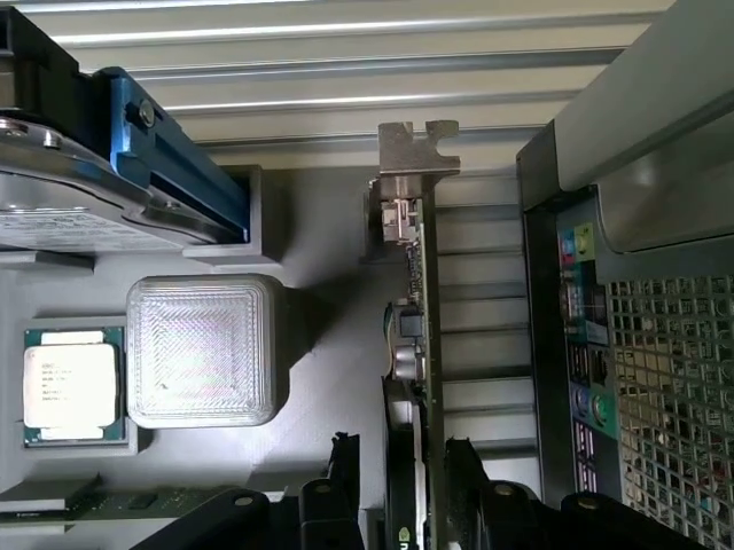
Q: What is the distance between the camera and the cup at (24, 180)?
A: cup not found
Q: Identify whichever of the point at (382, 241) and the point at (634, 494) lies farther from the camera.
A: the point at (382, 241)
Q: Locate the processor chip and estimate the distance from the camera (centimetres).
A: (72, 384), 20.6 centimeters
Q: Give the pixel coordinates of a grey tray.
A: (320, 298)
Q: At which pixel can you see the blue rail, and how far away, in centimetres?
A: (172, 148), 11.9 centimeters
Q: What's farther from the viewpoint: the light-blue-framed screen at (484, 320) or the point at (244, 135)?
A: not visible
